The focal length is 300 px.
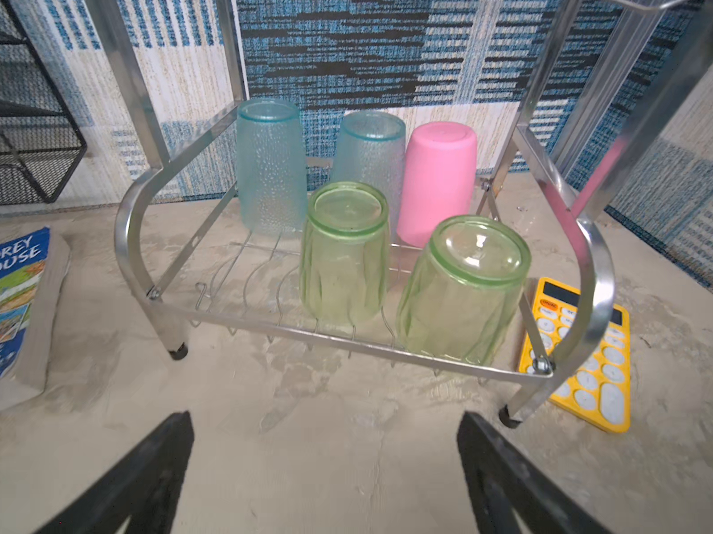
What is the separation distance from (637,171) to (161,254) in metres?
0.722

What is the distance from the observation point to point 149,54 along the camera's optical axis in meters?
0.352

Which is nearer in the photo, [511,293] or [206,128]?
[511,293]

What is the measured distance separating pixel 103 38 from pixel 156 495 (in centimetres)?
23.2

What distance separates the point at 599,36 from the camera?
50.1 cm

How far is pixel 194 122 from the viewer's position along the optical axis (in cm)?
41.4

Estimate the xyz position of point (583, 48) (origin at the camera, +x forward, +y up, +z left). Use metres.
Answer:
(0.508, 0.321, -0.351)

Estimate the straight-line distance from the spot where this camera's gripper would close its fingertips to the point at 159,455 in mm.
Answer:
45

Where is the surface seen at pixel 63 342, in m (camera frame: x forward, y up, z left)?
(0.273, -0.072, 0.296)

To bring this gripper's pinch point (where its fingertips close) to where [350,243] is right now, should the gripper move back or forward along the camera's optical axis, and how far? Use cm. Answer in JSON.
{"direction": "forward", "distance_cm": 11.5}

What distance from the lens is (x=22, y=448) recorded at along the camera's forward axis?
0.214m

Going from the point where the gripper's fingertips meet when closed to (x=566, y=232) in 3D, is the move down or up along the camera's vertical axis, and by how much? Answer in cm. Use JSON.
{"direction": "up", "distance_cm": 7.2}

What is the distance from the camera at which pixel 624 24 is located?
48.7 centimetres

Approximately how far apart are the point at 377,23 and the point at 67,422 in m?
0.536

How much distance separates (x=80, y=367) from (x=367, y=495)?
0.280m

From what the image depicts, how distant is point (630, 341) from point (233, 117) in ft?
1.578

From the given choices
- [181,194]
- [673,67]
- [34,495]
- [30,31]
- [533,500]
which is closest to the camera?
[533,500]

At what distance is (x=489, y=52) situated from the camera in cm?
47.2

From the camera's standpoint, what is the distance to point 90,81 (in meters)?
0.349

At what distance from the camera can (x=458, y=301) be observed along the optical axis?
19.9 cm

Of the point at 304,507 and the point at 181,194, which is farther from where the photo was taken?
the point at 181,194

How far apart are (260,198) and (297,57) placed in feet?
0.752

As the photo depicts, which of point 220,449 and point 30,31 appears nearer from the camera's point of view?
point 220,449

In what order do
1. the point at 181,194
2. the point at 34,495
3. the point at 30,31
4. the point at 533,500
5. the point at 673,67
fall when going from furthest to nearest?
the point at 181,194 > the point at 30,31 > the point at 34,495 > the point at 673,67 > the point at 533,500

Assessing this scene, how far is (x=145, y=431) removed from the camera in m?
0.234

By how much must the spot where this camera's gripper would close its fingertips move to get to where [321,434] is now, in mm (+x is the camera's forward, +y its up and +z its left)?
(156, -82, 20)

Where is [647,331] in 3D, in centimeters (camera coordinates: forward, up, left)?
(36.3, -6.5, -31.2)
